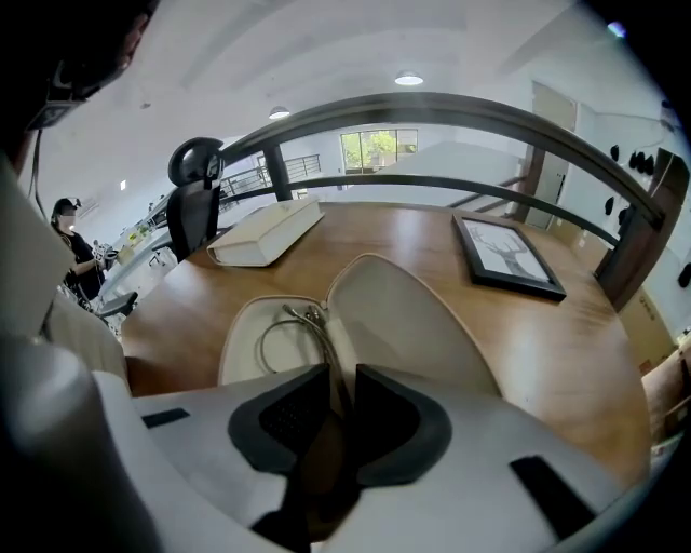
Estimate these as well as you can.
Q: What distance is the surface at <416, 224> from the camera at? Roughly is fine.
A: The depth is 11 in.
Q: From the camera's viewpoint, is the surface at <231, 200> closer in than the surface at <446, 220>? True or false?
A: False.
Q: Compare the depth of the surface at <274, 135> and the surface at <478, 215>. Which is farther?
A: The surface at <274, 135> is the farther one.
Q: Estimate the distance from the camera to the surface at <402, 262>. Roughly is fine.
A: Looks like 8 in.
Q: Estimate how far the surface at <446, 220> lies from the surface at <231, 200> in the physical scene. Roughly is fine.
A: It comes to 37 in.
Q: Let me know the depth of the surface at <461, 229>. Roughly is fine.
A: Looks like 9 in.
